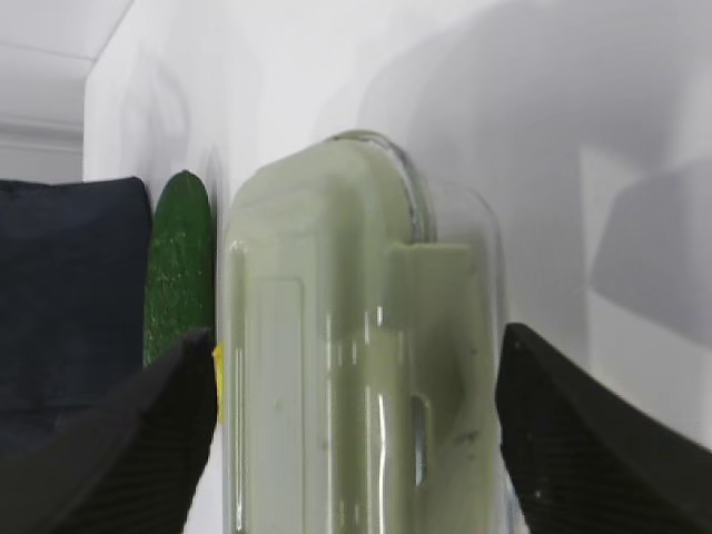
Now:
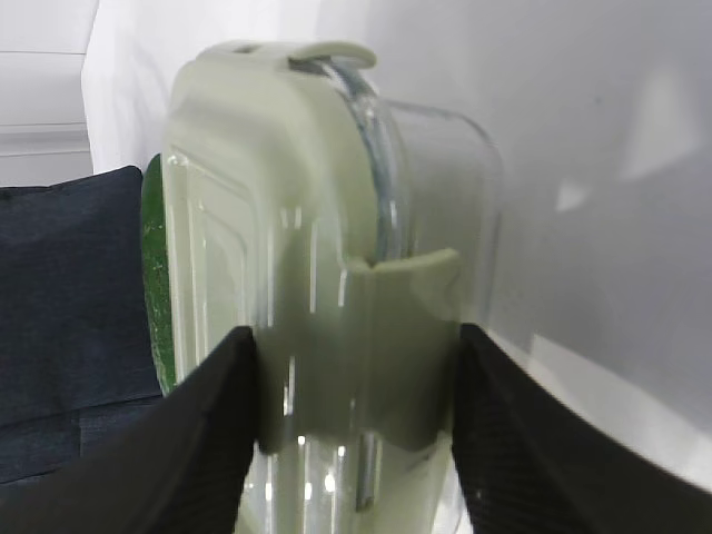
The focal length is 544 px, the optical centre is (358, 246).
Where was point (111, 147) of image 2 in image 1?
[111, 154]
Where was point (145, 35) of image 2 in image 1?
[173, 59]
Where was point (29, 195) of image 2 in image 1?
[32, 191]
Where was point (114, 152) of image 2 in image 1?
[113, 159]
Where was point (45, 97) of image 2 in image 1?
[44, 94]
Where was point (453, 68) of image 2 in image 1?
[490, 154]
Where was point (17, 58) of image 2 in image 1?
[27, 54]
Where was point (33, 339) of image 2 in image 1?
[22, 334]
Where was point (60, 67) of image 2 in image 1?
[67, 69]
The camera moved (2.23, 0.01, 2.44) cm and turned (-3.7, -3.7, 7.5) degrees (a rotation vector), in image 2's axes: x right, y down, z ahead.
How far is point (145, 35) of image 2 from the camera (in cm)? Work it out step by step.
Same point in image 1: (173, 59)
Lens distortion: small
Without the rotation = (173, 59) rotated by (3.7, 3.7, -7.5) degrees = (183, 47)
Disparity in x = 183 - 145 = 38 px
Pixels from centre = 183 - 358 = -175 px
Depth = (focal length · move right - pixels from centre · move ahead) / disparity = (544 · 2.23 - (-175) · 2.44) / 38 = (1213.12 - (-427)) / 38 = 1640.12 / 38 = 43.2 cm
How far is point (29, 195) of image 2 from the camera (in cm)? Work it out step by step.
Same point in image 1: (32, 191)
Lens distortion: small
Without the rotation = (32, 191) rotated by (3.7, 3.7, -7.5) degrees = (70, 198)
Disparity in x = 70 - 29 = 41 px
Pixels from centre = 70 - 358 = -288 px
Depth = (focal length · move right - pixels from centre · move ahead) / disparity = (544 · 2.23 - (-288) · 2.44) / 41 = (1213.12 - (-702.72)) / 41 = 1915.84 / 41 = 46.7 cm
